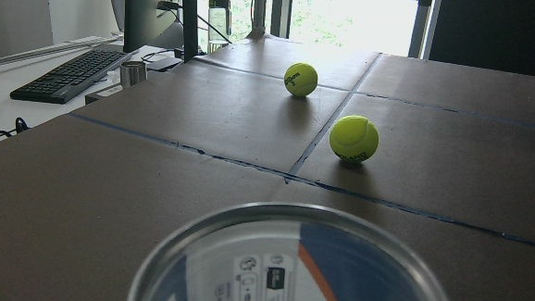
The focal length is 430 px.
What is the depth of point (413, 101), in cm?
88.5
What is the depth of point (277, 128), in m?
0.723
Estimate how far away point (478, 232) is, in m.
0.489
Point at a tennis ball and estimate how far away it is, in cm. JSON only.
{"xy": [354, 134], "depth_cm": 59.4}
